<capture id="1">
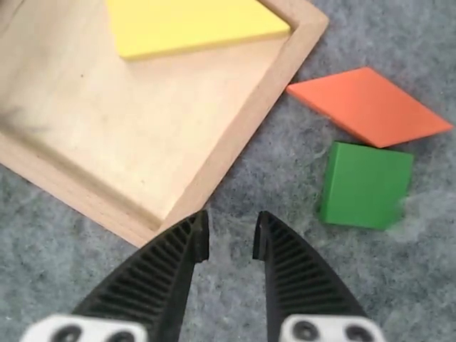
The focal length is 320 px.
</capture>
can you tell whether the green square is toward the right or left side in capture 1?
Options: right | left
right
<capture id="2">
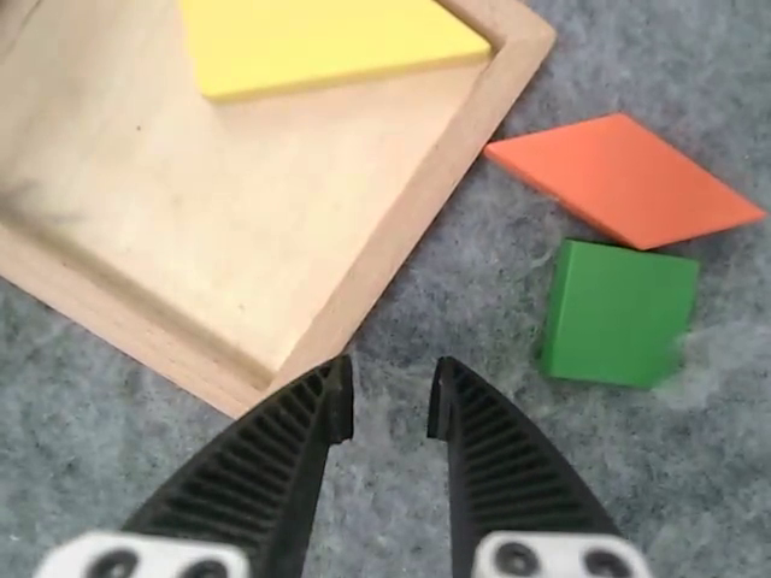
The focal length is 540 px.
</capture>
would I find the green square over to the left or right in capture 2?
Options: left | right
right
